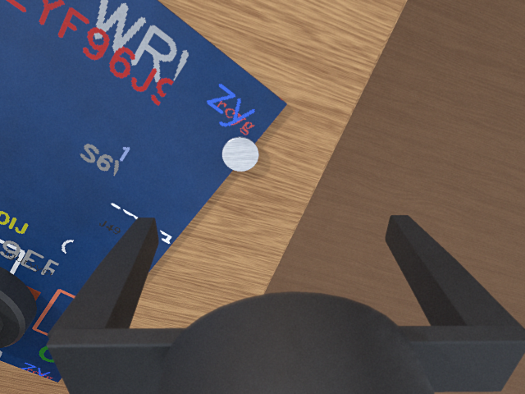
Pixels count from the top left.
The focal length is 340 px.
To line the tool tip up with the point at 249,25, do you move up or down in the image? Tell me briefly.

The answer is up.

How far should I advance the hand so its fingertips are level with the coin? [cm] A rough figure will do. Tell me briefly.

7 cm forward.

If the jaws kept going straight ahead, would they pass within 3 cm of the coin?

yes

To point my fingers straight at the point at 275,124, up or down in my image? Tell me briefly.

Up, in the camera frame.

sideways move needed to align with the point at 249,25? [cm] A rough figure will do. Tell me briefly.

It's 1 cm to the left.

